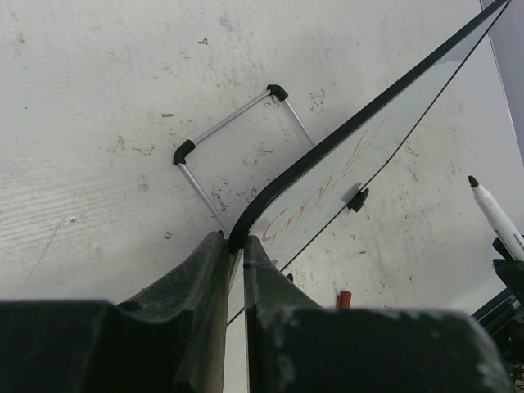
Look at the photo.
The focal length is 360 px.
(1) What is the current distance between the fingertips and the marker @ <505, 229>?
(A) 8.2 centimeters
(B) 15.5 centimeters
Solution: (B)
